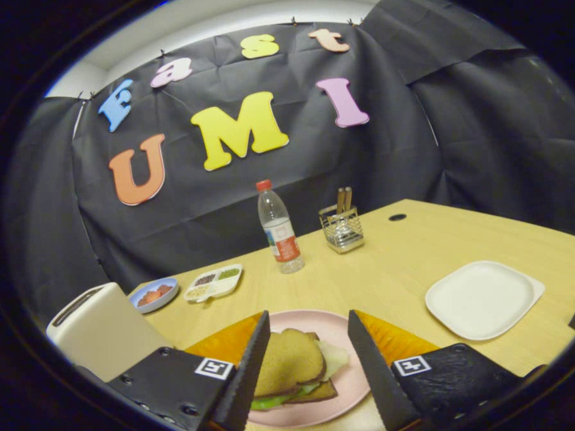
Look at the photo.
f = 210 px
Between point (418, 104) and point (206, 214), what's the distance in inches? No need to be exact.
44 inches
Which sits further from the lens, the brown bread slice at (291, 360) or the wooden table at (391, 269)?
The wooden table
I'm trying to figure out if point (248, 189) or the blue bowl at (154, 294) is closer to the camera. Which?
The blue bowl at (154, 294)
How far does the camera sit from the divided white dish at (214, 281) in inches? No need to be exact.
19 inches
